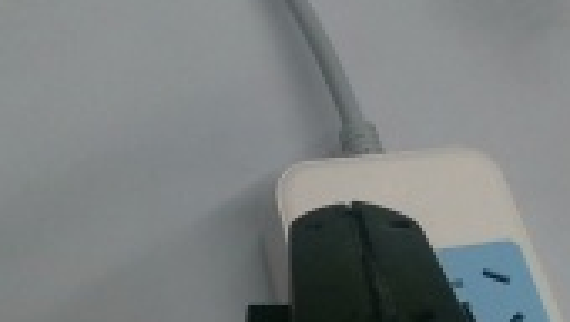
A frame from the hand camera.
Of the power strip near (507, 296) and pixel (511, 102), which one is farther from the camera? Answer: Pixel (511, 102) is more distant.
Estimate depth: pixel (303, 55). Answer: 26.5cm from the camera.
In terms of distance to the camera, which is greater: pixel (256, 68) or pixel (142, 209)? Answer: Pixel (256, 68) is further away.
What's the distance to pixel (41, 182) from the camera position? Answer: About 22.0cm.
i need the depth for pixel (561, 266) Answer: Roughly 23.5cm.
